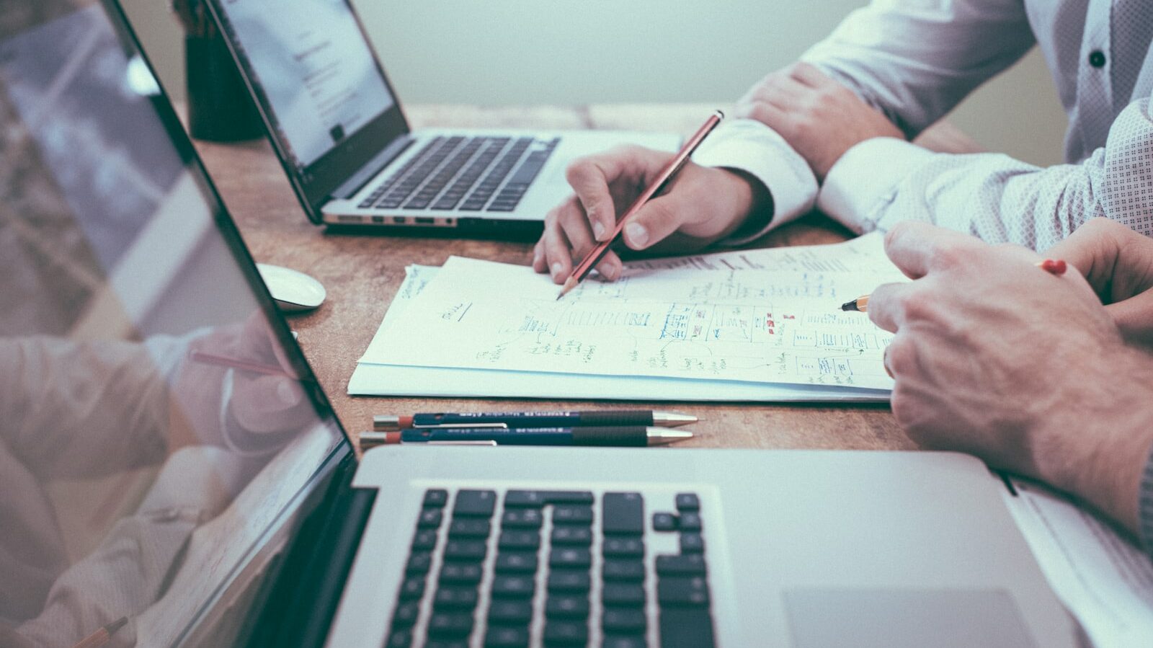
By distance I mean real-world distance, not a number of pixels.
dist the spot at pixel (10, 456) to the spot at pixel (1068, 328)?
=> Roughly 0.369 m in a straight line.
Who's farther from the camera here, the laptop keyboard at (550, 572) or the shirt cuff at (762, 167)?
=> The shirt cuff, by depth.
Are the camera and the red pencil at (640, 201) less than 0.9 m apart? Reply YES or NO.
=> YES
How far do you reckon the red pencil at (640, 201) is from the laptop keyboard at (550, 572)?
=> They're about 0.262 m apart.
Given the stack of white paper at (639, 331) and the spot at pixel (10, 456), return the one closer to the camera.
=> Closer: the spot at pixel (10, 456)
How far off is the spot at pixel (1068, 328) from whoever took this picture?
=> 0.328 m or so.
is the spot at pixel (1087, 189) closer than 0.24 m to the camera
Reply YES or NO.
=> NO
